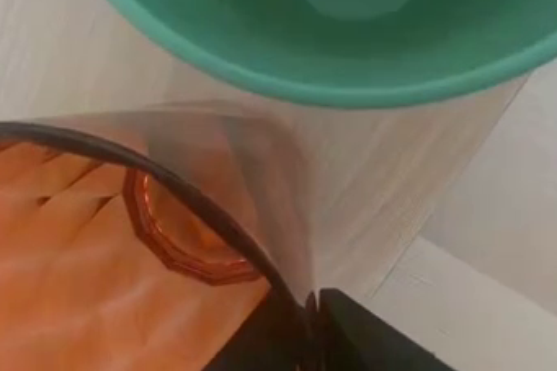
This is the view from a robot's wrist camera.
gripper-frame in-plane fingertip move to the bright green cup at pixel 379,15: 27 millimetres right and 61 millimetres up.
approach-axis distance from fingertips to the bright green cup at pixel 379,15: 92 millimetres.
